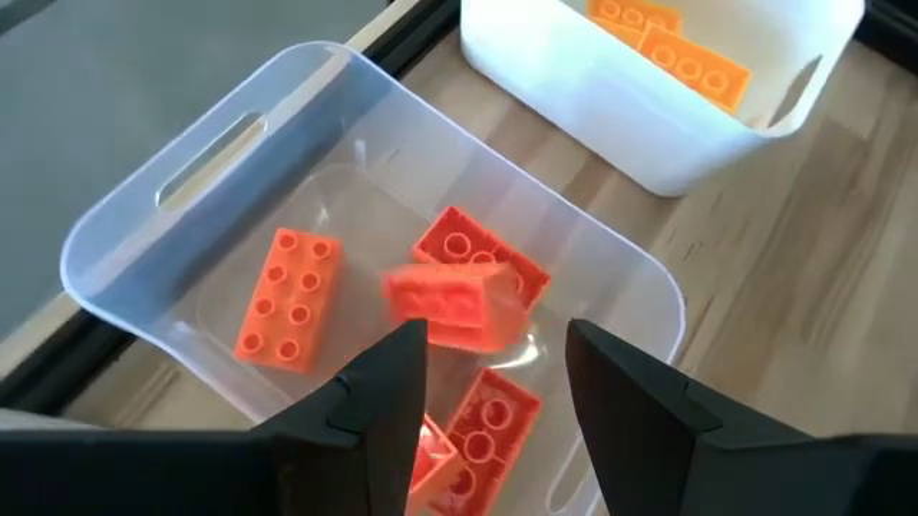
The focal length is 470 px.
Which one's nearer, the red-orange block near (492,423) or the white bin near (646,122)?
The red-orange block
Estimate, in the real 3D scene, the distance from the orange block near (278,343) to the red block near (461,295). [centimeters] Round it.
About 9 centimeters
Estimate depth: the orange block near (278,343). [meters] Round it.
About 0.21 meters
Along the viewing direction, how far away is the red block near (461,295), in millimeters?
About 199 millimeters
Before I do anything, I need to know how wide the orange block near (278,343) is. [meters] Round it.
About 0.03 meters
